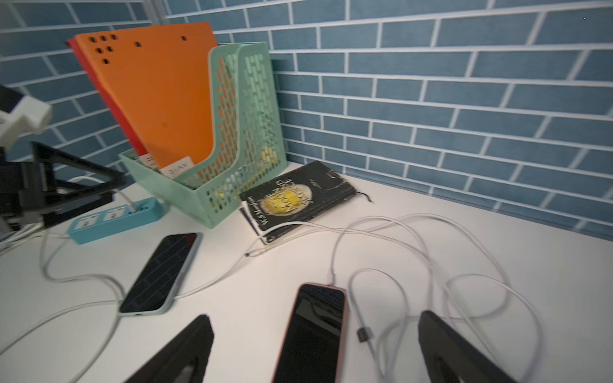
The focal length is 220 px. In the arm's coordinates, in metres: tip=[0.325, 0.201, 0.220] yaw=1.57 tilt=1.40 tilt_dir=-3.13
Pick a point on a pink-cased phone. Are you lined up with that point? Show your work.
Pink-cased phone: pixel (345, 306)
Where the gripper would land if it went straight down: below the image
Offset right in the image ≈ 0.036 m
Offset up in the image ≈ 0.114 m
Image right, in the arm's axes = (cos(yaw), sin(yaw)) = (cos(1.57), sin(1.57)) = (0.001, 1.000)
Image up, in the arm's axes = (-sin(yaw), cos(yaw)) = (-1.000, 0.001)
Move = offset right * image right + offset up * image up = 0.036 * (0.001, 1.000) + 0.114 * (-1.000, 0.001) = (-0.114, 0.036) m
Goal = tip + move = (0.325, 0.201) + (-0.114, 0.036) = (0.211, 0.237) m
Length of the move = sqrt((-0.114)^2 + 0.036^2) = 0.120 m
Lined up (within 0.02 m)? 0.120 >= 0.02, so no
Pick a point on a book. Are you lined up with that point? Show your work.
Book: pixel (305, 192)
Where the gripper would land if it went straight down: below the image
Offset right in the image ≈ -0.024 m
Offset up in the image ≈ 0.342 m
Image right, in the arm's axes = (cos(yaw), sin(yaw)) = (cos(1.57), sin(1.57)) = (0.001, 1.000)
Image up, in the arm's axes = (-sin(yaw), cos(yaw)) = (-1.000, 0.001)
Move = offset right * image right + offset up * image up = -0.024 * (0.001, 1.000) + 0.342 * (-1.000, 0.001) = (-0.342, -0.024) m
Goal = tip + move = (0.325, 0.201) + (-0.342, -0.024) = (-0.017, 0.177) m
Length of the move = sqrt((-0.342)^2 + (-0.024)^2) = 0.343 m
Lined up (within 0.02 m)? 0.343 >= 0.02, so no
